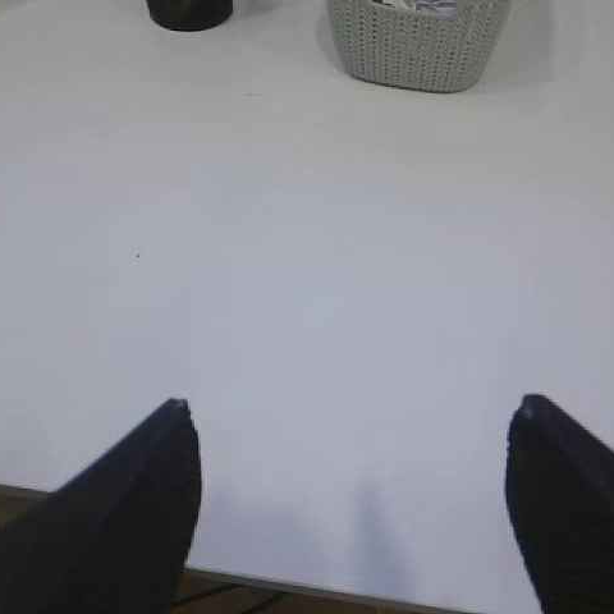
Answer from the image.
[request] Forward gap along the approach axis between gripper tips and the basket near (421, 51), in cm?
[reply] 42.9
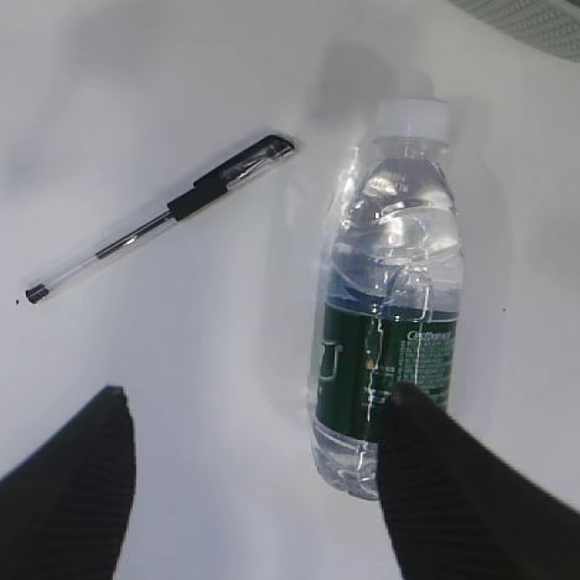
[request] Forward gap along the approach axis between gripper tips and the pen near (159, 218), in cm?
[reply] 18.7
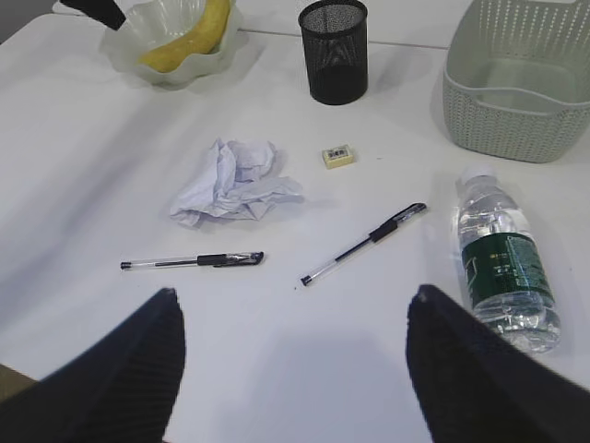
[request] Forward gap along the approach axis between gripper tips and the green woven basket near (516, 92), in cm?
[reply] 31.7
